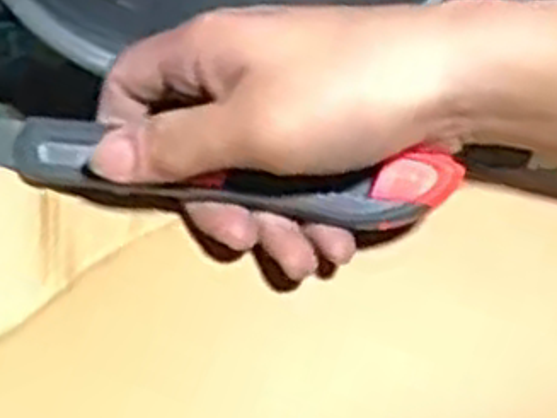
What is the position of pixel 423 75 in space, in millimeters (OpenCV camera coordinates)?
(48, -44, 390)

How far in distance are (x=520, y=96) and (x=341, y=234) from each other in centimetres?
8.1

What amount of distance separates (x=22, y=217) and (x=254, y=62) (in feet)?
0.366

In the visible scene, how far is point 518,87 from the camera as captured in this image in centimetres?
39.2

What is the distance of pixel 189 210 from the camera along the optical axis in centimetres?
43.9

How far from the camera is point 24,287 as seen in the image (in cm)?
43.1

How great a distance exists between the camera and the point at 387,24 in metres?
0.399

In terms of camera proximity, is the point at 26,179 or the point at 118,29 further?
the point at 118,29

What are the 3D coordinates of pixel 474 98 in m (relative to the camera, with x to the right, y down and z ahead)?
(0.066, -0.037, 0.394)

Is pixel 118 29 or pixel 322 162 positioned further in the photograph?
pixel 118 29

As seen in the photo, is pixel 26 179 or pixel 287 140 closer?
pixel 287 140

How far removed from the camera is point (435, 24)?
39.8cm

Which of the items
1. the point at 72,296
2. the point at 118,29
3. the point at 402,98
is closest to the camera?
the point at 402,98

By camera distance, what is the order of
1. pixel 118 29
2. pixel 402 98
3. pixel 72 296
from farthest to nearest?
pixel 118 29 > pixel 72 296 > pixel 402 98

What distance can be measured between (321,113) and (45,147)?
0.111 m

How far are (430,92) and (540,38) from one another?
4.3 cm

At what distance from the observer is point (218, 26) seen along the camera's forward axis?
0.410 meters

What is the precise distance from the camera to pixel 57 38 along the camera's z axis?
1000mm

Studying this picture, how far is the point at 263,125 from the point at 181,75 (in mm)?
45

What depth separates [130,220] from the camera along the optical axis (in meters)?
0.449

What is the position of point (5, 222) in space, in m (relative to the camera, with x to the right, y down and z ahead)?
(-0.102, 0.005, 0.436)

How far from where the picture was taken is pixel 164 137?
408 millimetres
